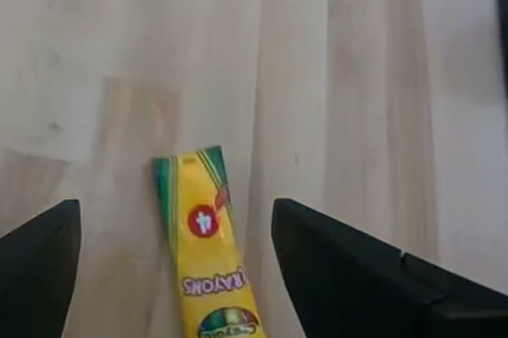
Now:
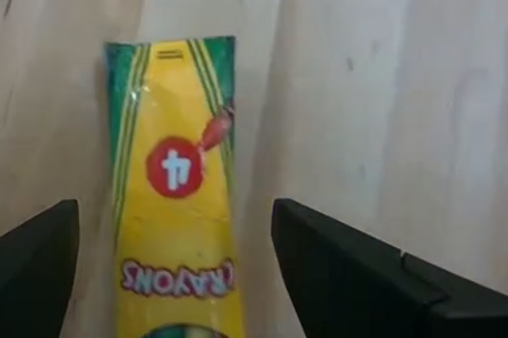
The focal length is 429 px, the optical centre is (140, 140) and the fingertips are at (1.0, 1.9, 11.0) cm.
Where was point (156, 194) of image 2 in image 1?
[195, 237]
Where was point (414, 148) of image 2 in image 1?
[341, 206]
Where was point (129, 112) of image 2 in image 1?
[173, 194]
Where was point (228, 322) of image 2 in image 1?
[247, 302]
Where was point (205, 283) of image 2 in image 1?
[230, 281]
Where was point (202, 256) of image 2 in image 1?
[226, 267]
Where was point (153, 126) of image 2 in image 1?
[187, 200]
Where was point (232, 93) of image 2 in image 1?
[226, 177]
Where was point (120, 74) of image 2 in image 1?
[164, 174]
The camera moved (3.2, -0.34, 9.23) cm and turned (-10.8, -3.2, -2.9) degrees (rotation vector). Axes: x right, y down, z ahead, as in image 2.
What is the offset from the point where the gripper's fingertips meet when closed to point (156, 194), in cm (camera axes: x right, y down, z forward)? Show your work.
Same point in image 1: (195, 237)
Lens distortion: small
With the camera's turn undone = (195, 237) rotated by (10.8, 3.2, 2.9) degrees = (215, 158)
Shift in x = 215 - 156 = 59 px
Pixels from centre = 215 - 140 = 75 px
Depth = (focal length * move right - pixels from centre * move ahead) / shift = (429 * 3.2 - 75 * 9.23) / 59 = (1372.8 - 692.25) / 59 = 680.55 / 59 = 11.5 cm
Right of the camera = (x - centre x) * depth / focal length = (156 - 140) * 11.5 / 429 = 0.4 cm
Down from the camera = (y - centre y) * depth / focal length = (194 - 140) * 11.5 / 429 = 1.4 cm
From the fingertips = (right, down, depth) - fingertips = (0.4, 1.4, 11.5) - (1.0, 1.9, 11.0) = (-0.6, -0.5, 0.5) cm
Between the fingers? maybe
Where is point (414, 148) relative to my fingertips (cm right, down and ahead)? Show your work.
Same point in image 1: (341, 206)
Lens distortion: small
With the camera's turn undone = (341, 206) rotated by (10.8, 3.2, 2.9) degrees = (366, 136)
Shift in x = 366 - 414 = -48 px
Pixels from centre = 366 - 140 = 226 px
Depth = (focal length * move right - pixels from centre * move ahead) / shift = (429 * 3.2 - 226 * 9.23) / (-48) = (1372.8 - 2085.98) / (-48) = -713.18 / (-48) = 14.9 cm
Right of the camera = (x - centre x) * depth / focal length = (414 - 140) * 14.9 / 429 = 9.5 cm
Down from the camera = (y - centre y) * depth / focal length = (148 - 140) * 14.9 / 429 = 0.3 cm
From the fingertips = (right, down, depth) - fingertips = (9.5, 0.3, 14.9) - (1.0, 1.9, 11.0) = (8.5, -1.6, 3.9) cm
Between the fingers? no
